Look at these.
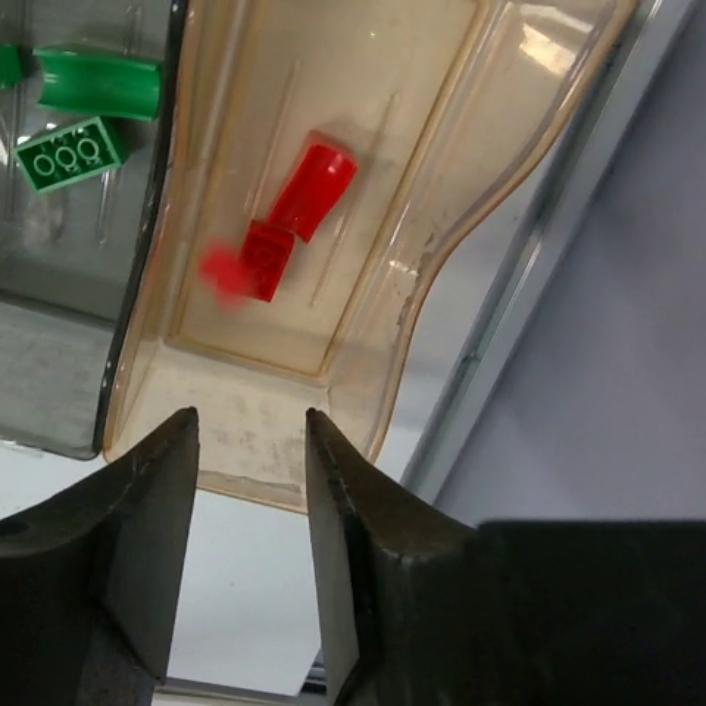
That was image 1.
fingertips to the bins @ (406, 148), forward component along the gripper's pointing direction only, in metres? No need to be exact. 0.09 m
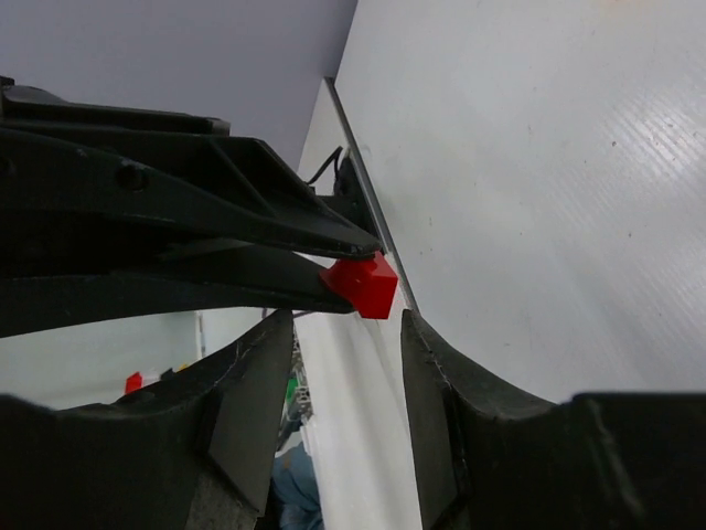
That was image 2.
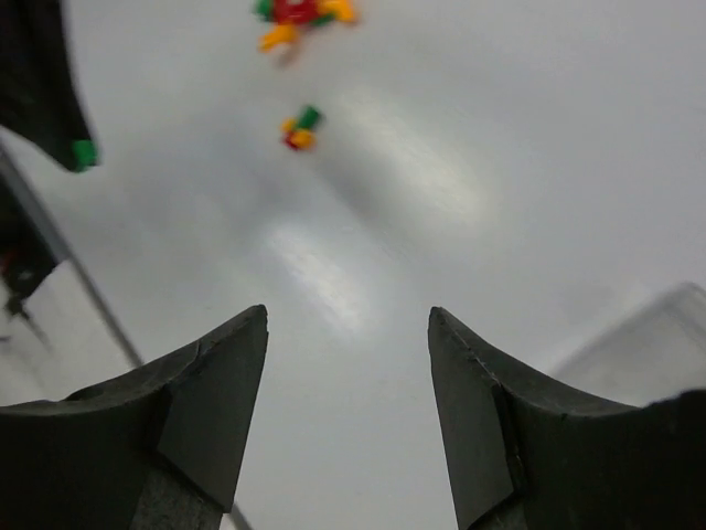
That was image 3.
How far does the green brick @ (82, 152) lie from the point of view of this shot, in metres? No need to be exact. 0.24 m
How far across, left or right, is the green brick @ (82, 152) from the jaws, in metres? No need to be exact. 0.15 m to the left
